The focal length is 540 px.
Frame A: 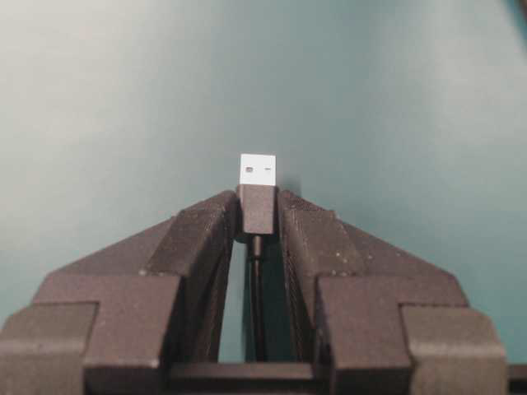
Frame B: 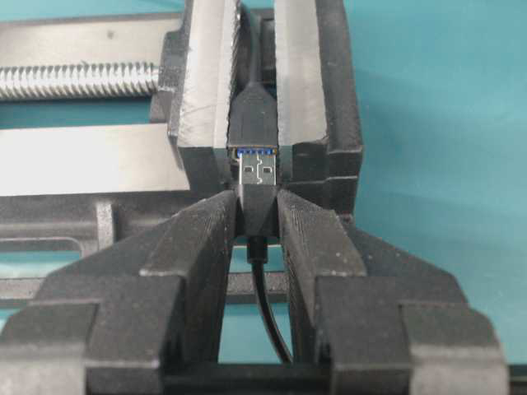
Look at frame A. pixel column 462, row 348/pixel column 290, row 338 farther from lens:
Pixel column 290, row 338.
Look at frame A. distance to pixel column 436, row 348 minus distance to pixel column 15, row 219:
-11 cm.
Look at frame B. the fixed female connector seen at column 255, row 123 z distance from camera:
18 cm.
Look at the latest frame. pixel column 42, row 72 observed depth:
21 cm.
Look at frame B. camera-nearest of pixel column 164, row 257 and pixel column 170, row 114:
Pixel column 164, row 257.
